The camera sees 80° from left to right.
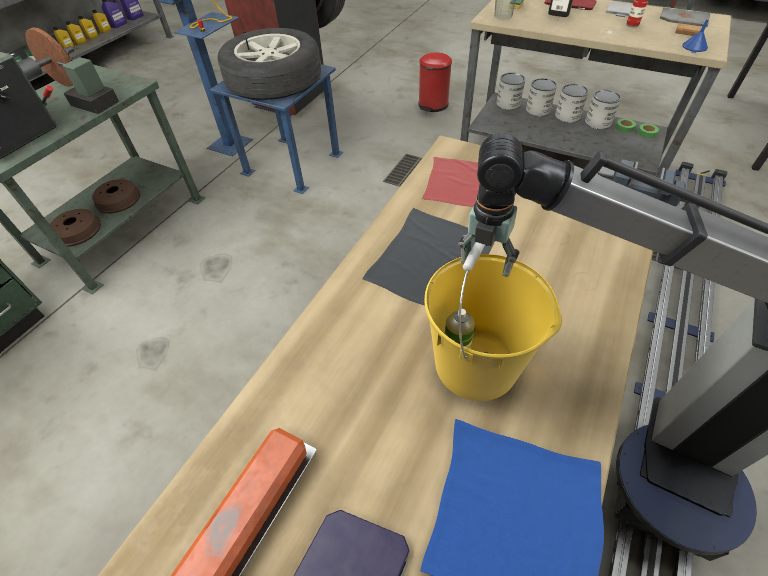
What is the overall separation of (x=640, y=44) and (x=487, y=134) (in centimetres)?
98.7

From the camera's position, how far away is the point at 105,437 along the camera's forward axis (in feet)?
6.647

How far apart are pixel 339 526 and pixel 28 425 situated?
1.910 m

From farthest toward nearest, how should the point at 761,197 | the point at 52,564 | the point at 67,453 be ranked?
the point at 761,197, the point at 67,453, the point at 52,564

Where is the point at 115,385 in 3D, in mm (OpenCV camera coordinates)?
(-1286, 467, 2192)

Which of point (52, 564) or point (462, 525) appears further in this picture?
point (52, 564)

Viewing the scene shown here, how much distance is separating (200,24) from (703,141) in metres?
3.485

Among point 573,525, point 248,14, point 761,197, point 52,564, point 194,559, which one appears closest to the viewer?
point 194,559

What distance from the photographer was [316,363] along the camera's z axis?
119.3cm

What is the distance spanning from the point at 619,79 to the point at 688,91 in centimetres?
128.7

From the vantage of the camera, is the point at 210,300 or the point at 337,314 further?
the point at 210,300

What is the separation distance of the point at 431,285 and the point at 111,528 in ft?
5.530

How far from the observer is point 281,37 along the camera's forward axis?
9.267ft

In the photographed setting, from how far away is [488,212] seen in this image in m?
0.768

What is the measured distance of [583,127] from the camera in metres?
3.076

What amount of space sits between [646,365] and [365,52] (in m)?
3.812

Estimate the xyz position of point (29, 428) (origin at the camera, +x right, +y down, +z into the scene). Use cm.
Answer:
(-160.0, 63.4, 206.6)

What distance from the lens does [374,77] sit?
413.4 cm

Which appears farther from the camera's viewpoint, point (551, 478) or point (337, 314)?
point (337, 314)

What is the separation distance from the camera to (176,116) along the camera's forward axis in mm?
3808

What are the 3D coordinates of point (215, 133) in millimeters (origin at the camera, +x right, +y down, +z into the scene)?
(-1331, -1221, 3616)

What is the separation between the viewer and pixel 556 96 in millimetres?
3806

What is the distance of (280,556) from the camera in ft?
2.986
